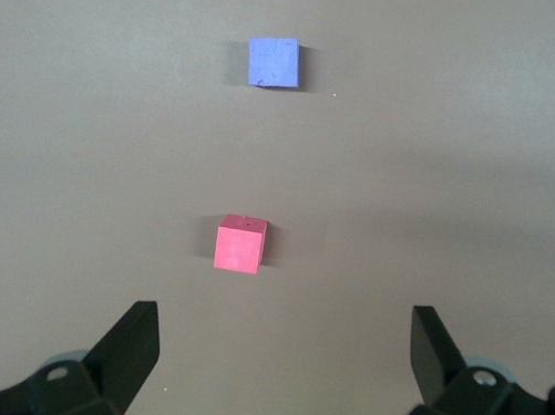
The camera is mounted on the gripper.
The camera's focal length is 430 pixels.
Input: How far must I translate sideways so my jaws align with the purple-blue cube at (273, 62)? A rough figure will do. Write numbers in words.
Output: Left four centimetres
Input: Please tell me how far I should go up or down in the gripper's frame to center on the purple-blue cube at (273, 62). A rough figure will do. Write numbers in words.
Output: Up sixteen centimetres
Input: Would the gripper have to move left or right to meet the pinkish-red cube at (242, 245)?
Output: Left
